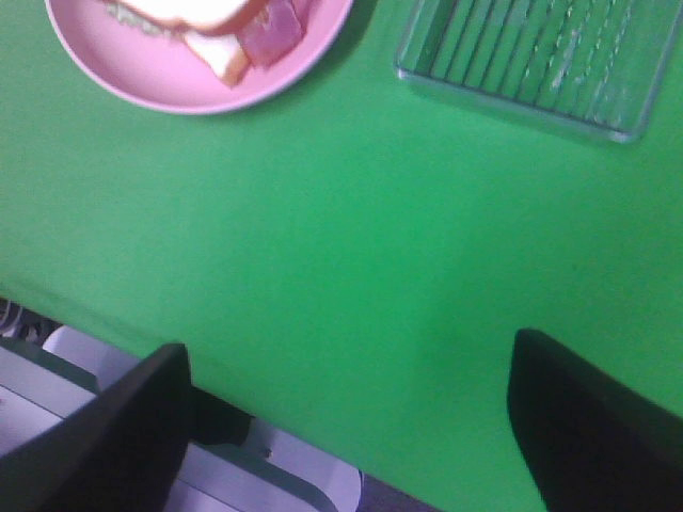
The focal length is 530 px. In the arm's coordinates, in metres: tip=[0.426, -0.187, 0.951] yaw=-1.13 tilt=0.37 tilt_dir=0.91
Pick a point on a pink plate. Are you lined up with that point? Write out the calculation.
Pink plate: pixel (155, 74)
Spot straight below the gripper: (392, 276)
Gap right in the picture ~ -0.158 m
Gap up in the picture ~ 0.130 m
Picture right, in the arm's axes = (cos(yaw), sin(yaw)) = (cos(-1.13), sin(-1.13)) = (0.427, -0.904)
Picture up, in the arm's axes = (-sin(yaw), cos(yaw)) = (0.904, 0.427)
Move = gap right * picture right + gap up * picture up = -0.158 * (0.427, -0.904) + 0.130 * (0.904, 0.427) = (0.050, 0.198) m
Goal = tip + move = (0.426, -0.187) + (0.050, 0.198) = (0.476, 0.011) m
Length of the move = sqrt(0.050**2 + 0.198**2) = 0.204 m
Lined up (within 0.02 m)? 0.204 >= 0.02, so no
